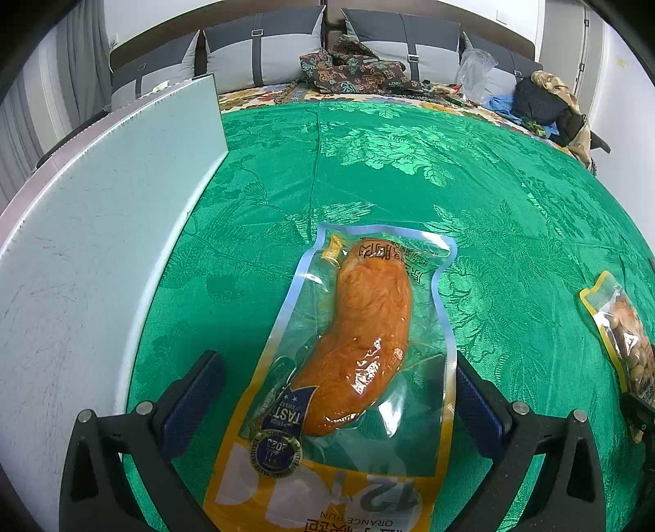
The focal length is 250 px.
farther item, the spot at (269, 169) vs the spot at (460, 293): the spot at (269, 169)
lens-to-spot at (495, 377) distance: 10.4 centimeters
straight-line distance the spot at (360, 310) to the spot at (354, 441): 5.6 centimeters
